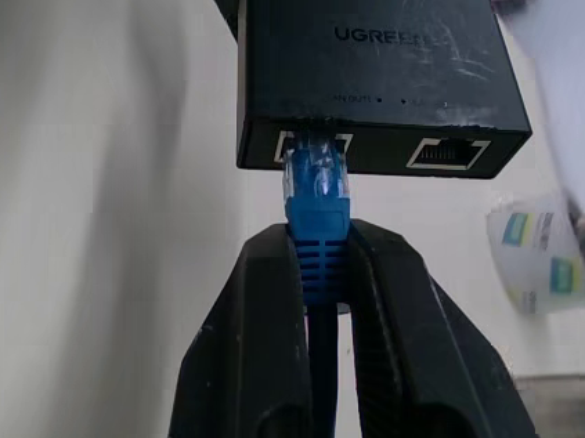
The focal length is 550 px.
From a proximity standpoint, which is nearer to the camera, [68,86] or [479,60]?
[479,60]

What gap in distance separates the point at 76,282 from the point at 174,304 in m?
0.035

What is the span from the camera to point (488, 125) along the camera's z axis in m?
0.102

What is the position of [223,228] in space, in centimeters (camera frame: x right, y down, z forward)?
(-2.5, 0.3, 19.9)

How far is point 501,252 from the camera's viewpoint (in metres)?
0.420

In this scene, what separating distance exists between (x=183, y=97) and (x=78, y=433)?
12.2 cm

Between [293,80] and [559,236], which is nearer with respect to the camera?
[293,80]

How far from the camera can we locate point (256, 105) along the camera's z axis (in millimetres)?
97

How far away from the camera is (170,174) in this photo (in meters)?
0.185

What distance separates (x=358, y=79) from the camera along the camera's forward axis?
104 millimetres

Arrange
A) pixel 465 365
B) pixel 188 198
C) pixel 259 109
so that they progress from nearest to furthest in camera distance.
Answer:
pixel 465 365 → pixel 259 109 → pixel 188 198

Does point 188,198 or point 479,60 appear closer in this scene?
point 479,60

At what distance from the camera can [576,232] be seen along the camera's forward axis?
39.9cm

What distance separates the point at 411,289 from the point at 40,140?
0.117 meters

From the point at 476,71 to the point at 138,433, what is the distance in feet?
0.398

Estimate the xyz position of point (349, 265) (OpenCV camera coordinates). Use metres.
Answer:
(0.009, 0.008, 0.092)

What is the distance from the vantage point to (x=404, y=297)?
0.073 m

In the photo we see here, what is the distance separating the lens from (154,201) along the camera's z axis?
175 millimetres

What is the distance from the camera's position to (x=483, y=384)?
0.065m

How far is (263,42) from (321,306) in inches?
2.04

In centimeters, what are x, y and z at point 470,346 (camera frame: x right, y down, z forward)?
(2.2, 1.6, 6.9)

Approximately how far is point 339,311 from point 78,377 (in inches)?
2.98

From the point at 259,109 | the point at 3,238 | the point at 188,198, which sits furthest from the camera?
the point at 188,198
